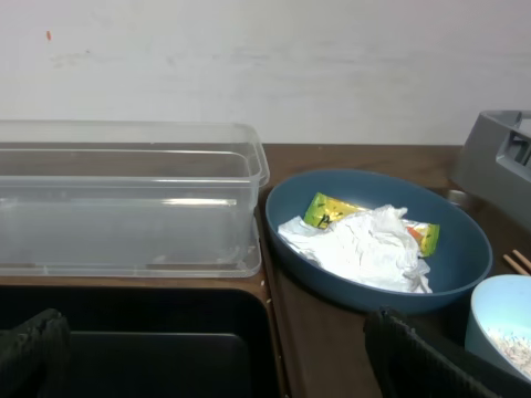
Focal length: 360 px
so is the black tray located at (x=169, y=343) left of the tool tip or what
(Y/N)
Y
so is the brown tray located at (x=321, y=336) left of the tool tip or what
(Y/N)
N
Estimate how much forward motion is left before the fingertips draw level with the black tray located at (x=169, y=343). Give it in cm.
12.9
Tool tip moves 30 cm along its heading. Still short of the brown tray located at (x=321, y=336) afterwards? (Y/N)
N
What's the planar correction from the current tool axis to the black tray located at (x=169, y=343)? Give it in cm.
3.4 left, 14.9 down
